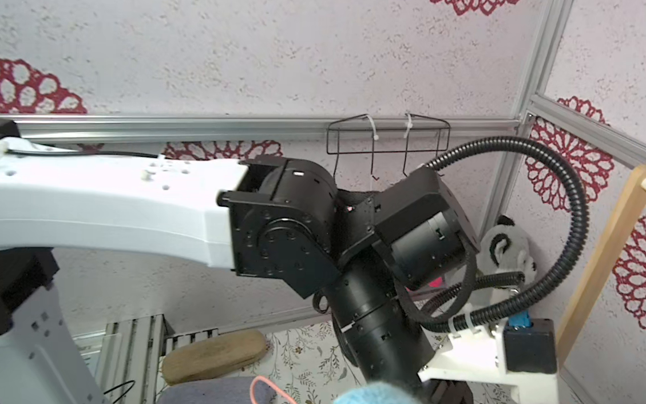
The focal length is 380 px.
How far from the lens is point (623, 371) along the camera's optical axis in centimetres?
59.9

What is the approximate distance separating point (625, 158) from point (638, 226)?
0.109m

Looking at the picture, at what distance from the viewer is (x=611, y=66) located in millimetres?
589

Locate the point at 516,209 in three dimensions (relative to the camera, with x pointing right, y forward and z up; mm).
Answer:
(446, 822, -16)

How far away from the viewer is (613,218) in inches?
15.32

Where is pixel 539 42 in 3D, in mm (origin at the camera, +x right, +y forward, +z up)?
(426, 702, 292)

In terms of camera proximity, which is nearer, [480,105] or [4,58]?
[4,58]

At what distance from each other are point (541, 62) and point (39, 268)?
81.2 centimetres

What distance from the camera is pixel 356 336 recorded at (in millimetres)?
279

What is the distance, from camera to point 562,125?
678 millimetres

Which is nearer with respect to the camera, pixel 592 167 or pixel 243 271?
pixel 243 271

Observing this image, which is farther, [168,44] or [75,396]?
[168,44]

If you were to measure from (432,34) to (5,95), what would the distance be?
2.042 feet

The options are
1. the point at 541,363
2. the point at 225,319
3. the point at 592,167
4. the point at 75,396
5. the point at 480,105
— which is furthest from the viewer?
the point at 225,319

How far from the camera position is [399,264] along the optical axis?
0.871ft

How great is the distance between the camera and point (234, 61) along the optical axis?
612mm

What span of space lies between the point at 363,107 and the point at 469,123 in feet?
0.724

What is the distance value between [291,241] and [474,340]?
138 mm

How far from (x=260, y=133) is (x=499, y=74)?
1.557 ft

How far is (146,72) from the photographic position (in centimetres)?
59.5

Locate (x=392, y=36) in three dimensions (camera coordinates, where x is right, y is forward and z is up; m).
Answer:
(0.121, 0.645, 0.261)

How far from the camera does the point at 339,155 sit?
70.7cm

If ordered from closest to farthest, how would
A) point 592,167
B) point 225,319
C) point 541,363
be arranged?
point 541,363 < point 592,167 < point 225,319
